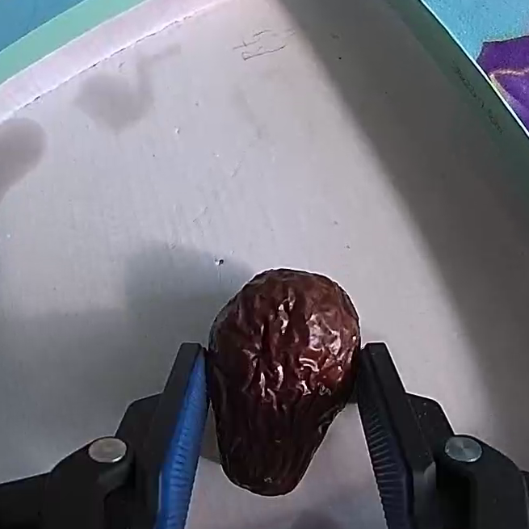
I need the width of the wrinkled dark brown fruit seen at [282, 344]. Roughly 33mm
